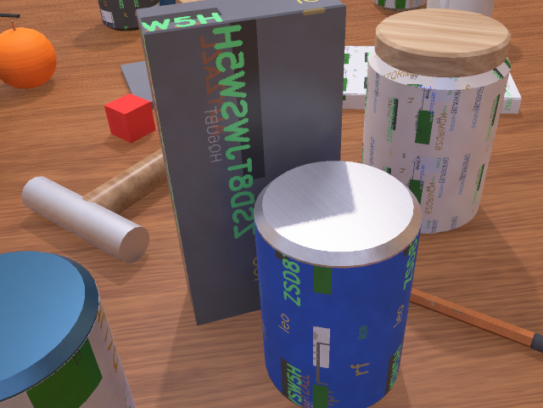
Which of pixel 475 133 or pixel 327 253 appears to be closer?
pixel 327 253

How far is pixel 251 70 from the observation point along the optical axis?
25.0cm

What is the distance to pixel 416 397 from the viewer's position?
291 mm

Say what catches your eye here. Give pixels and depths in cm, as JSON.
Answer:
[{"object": "jar", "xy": [436, 107], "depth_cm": 32.9}, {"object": "box", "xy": [238, 124], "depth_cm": 26.4}, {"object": "can", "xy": [335, 281], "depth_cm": 22.4}, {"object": "block", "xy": [130, 117], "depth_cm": 50.0}]

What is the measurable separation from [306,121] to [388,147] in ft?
0.344

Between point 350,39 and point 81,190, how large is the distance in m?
0.398

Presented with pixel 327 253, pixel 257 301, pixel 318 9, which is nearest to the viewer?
pixel 327 253

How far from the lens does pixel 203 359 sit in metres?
0.316

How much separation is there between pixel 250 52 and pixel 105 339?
134 millimetres

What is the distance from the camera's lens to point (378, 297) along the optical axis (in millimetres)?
234

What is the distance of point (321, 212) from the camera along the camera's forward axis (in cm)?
24.0

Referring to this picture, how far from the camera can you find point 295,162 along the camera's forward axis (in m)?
0.286

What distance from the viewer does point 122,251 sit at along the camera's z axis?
36.9cm

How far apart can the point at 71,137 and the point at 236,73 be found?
1.070 ft

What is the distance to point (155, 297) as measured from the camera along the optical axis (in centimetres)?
35.6

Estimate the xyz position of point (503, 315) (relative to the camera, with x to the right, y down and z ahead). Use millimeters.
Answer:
(138, 66, 332)

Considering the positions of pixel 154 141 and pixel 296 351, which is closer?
pixel 296 351

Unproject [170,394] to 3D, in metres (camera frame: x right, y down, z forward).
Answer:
(-0.054, 0.102, 0.298)
